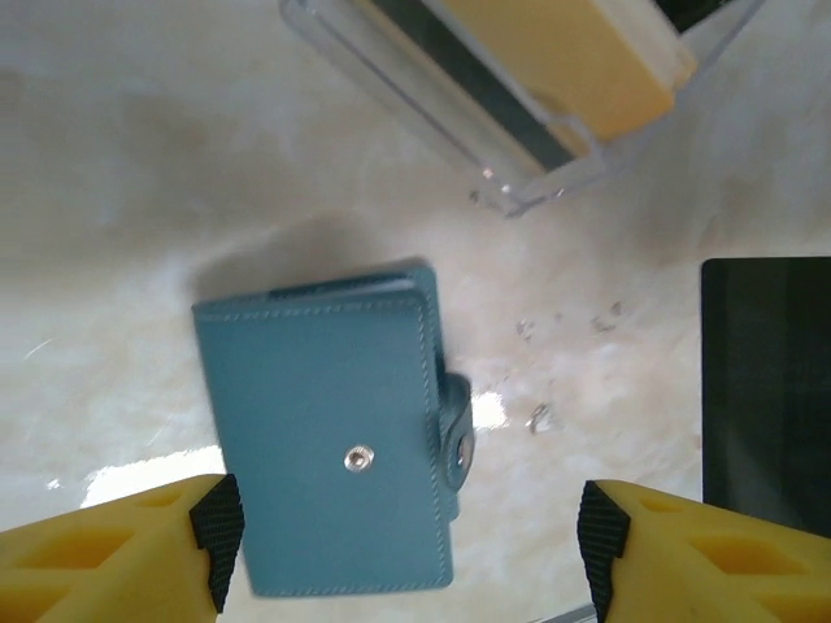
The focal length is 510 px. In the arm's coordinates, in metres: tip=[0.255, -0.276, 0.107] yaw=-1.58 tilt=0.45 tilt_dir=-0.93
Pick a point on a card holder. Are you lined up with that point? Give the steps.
Card holder: at (344, 422)
Going straight down, the gripper lands at: (331, 391)
Offset right in the picture: about 0.004 m
Offset up in the picture: about -0.011 m
Picture right, in the arm's axes = (cos(yaw), sin(yaw)) = (cos(-1.58), sin(-1.58)) = (-0.009, -1.000)
Picture up, in the arm's axes = (-sin(yaw), cos(yaw)) = (1.000, -0.009)
Move = offset right * picture right + offset up * picture up = 0.004 * (-0.009, -1.000) + (-0.011) * (1.000, -0.009) = (-0.011, -0.004) m
New position = tip + move = (0.255, -0.276) + (-0.011, -0.004) = (0.244, -0.280) m
Distance to move = sqrt((-0.011)^2 + (-0.004)^2) = 0.012 m
Lined up (within 0.02 m)? 0.012 < 0.02, so yes
